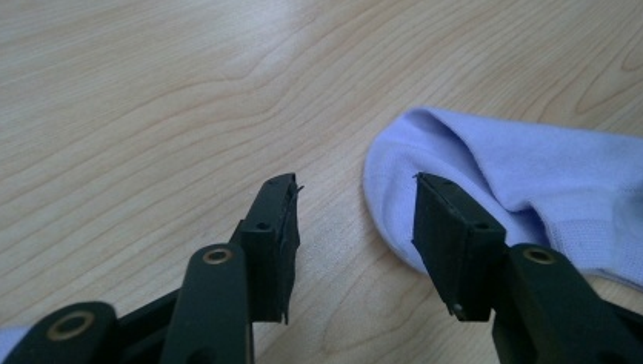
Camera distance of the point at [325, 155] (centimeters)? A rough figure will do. 15
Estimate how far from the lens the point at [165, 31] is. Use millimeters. 178
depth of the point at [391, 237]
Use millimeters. 123
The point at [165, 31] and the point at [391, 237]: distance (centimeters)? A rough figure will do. 16
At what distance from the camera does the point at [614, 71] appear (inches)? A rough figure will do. 7
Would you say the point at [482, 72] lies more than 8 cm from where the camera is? yes
